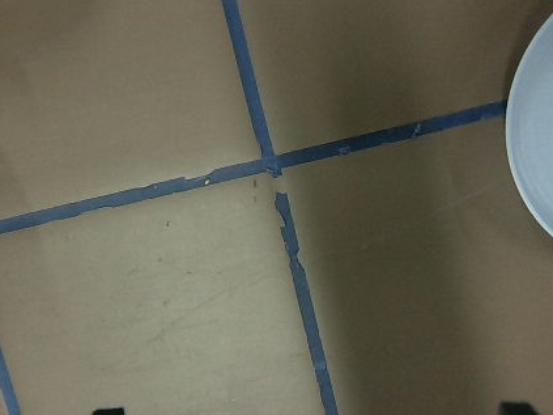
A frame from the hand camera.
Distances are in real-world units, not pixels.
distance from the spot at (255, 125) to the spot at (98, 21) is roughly 12.9 centimetres
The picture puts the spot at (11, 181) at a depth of 44.4 centimetres.
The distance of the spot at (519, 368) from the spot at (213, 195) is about 26.3 centimetres.
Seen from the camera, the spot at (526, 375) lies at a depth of 46.4 centimetres.
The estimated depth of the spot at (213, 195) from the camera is 44.2 centimetres.
